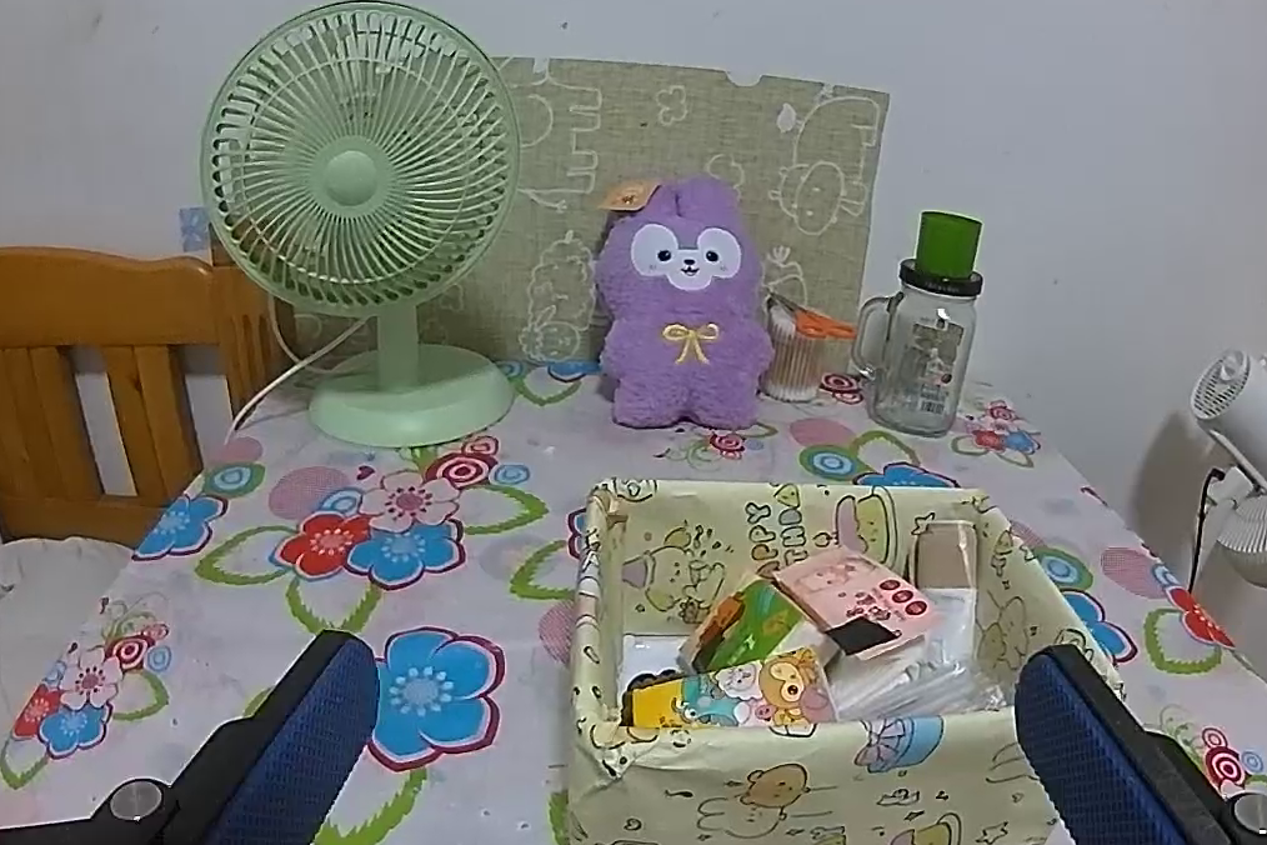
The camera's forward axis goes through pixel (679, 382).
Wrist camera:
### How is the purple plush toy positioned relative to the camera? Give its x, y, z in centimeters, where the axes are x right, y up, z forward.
(-0.4, 5.4, 59.5)

